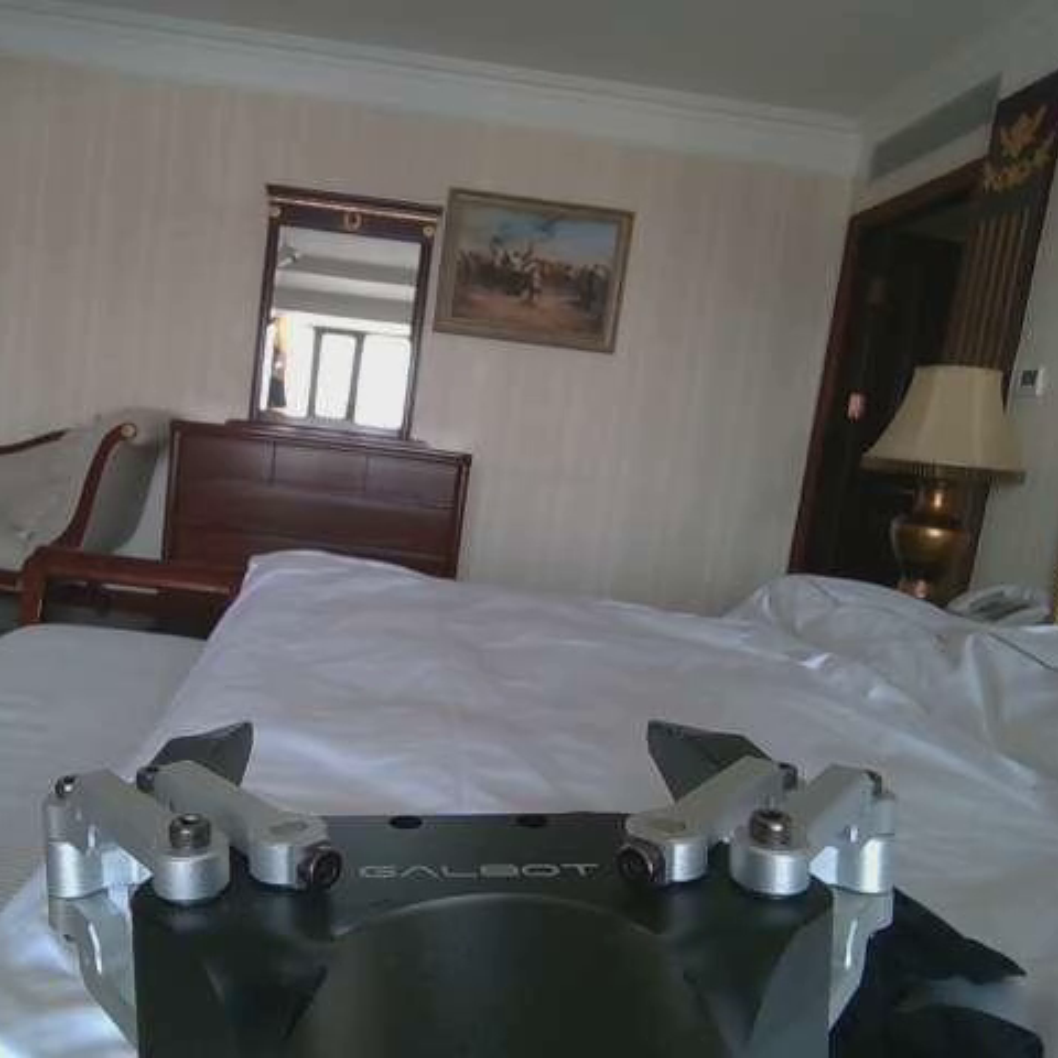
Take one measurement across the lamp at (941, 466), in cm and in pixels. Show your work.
Physical size: about 56.8 cm
Edge pixels: (893, 546), (999, 373)
Size in the image = sqrt((999 - 893)^2 + (546 - 373)^2) = 203 px
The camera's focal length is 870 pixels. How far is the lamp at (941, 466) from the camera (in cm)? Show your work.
Depth = focal length * physical size / size in the image = 870 * 56.8 / 203 = 243.4 cm
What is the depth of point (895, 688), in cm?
133.4
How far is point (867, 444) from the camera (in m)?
3.638
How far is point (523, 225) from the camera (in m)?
3.665
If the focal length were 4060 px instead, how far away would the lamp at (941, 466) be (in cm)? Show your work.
Depth = focal length * physical size / size in the image = 4060 * 56.8 / 203 = 1136.0 cm
